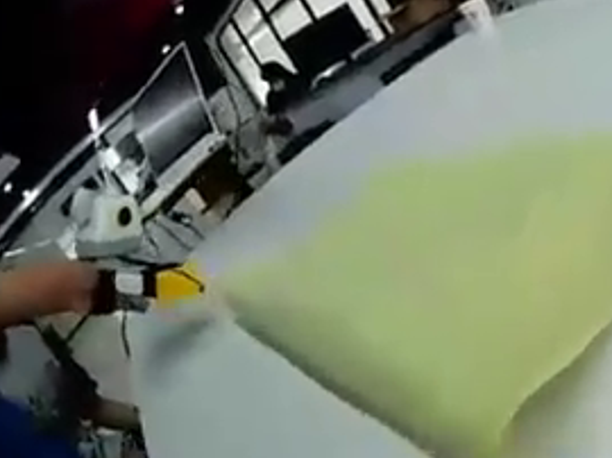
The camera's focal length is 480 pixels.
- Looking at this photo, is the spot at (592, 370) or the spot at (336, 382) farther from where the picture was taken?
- The spot at (336, 382).
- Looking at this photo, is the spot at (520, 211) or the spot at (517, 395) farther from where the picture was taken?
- The spot at (520, 211).
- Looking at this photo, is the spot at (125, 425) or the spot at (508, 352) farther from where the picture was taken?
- The spot at (125, 425).
